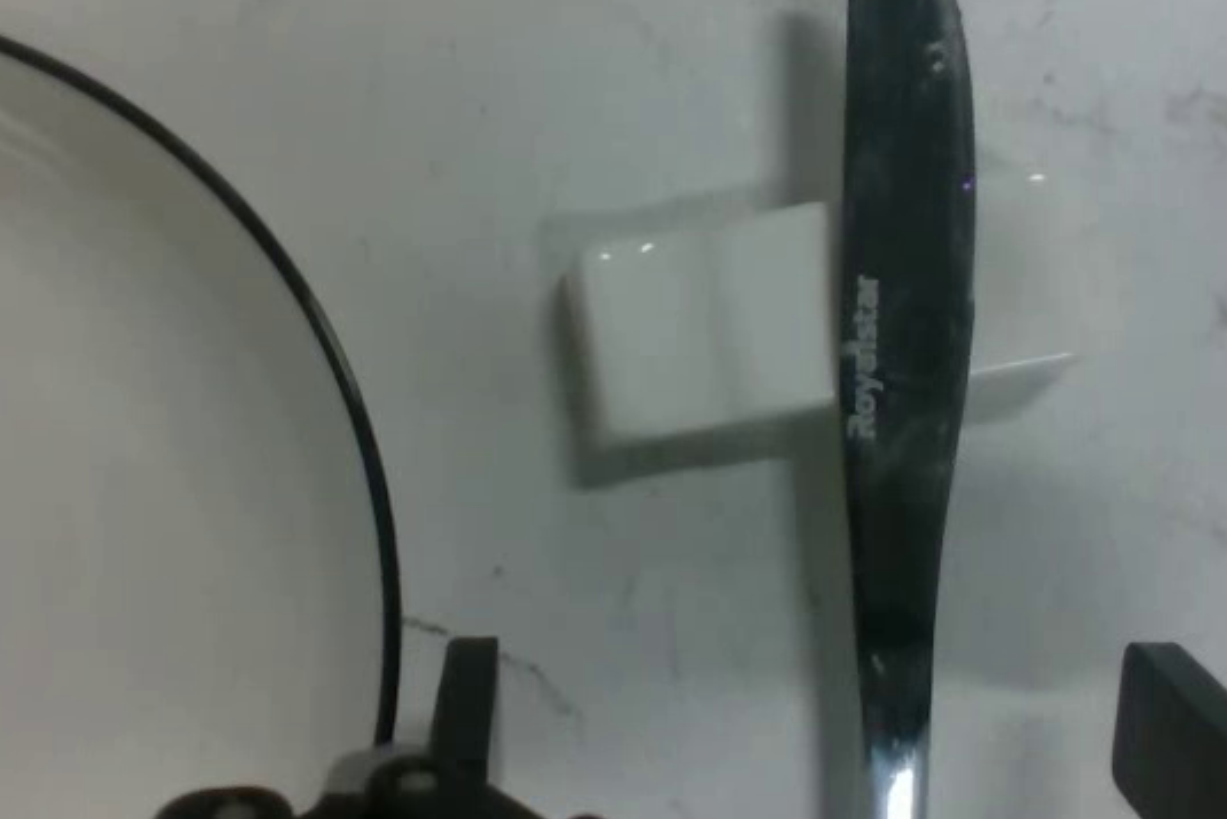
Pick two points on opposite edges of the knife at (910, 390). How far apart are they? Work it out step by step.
Actual size ≈ 1.7 cm
Endpoints: (840, 390), (964, 390)
Size in the image = 964 − 840 = 124 px
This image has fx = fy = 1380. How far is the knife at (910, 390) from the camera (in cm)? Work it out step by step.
Depth = focal length × actual size ÷ size in the image = 1380 × 1.7 ÷ 124 = 18.9 cm
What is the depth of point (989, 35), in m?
0.221
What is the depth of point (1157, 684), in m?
0.157
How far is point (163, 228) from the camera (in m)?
0.217
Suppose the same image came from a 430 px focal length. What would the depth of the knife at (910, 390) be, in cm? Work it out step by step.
Depth = focal length × actual size ÷ size in the image = 430 × 1.7 ÷ 124 = 5.9 cm
